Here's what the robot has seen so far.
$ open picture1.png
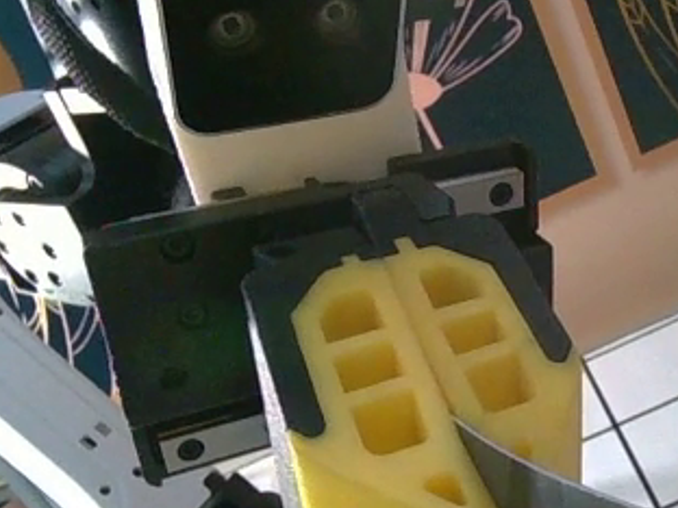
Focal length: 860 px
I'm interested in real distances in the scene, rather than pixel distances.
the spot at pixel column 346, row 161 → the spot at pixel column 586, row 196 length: 59.7 cm
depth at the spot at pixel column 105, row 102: 22.9 cm
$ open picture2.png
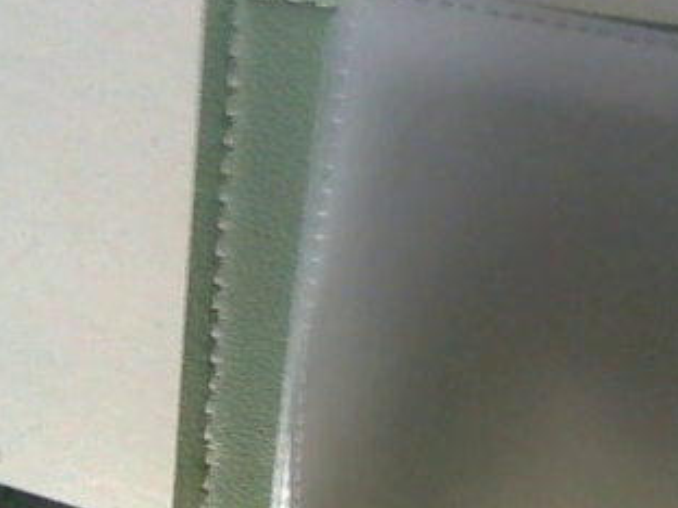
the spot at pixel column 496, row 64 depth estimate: 8.4 cm
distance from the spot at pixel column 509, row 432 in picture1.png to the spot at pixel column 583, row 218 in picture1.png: 64.7 cm
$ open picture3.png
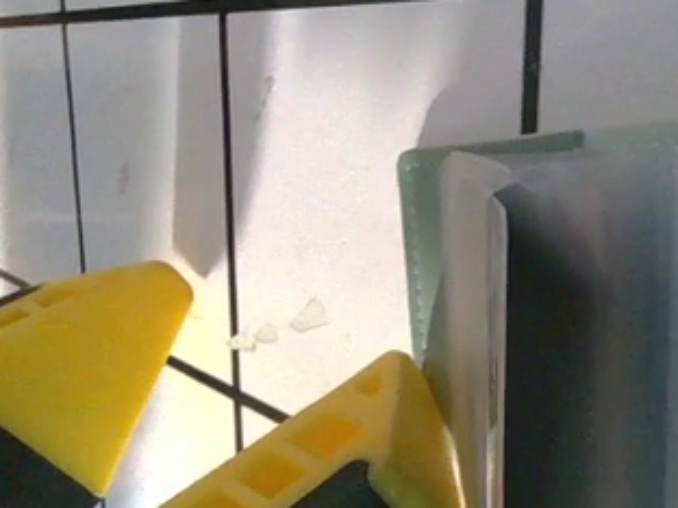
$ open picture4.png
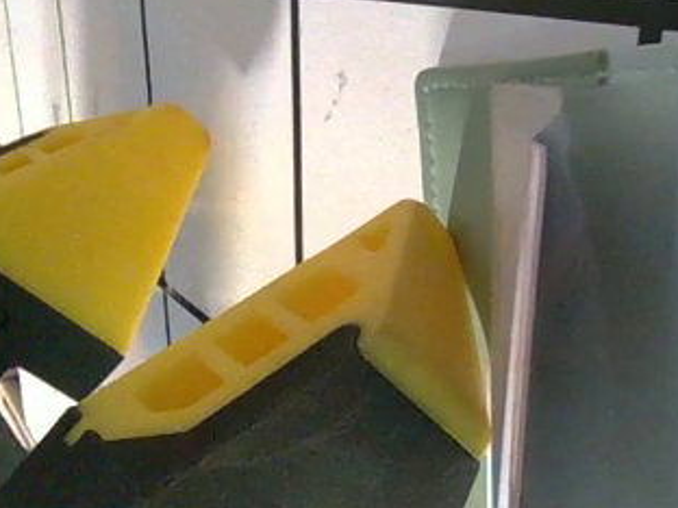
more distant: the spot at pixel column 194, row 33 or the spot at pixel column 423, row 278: the spot at pixel column 194, row 33
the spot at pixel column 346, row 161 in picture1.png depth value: 18.6 cm
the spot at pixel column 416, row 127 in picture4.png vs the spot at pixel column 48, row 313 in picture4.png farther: the spot at pixel column 48, row 313 in picture4.png
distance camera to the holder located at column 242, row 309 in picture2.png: 9.6 cm
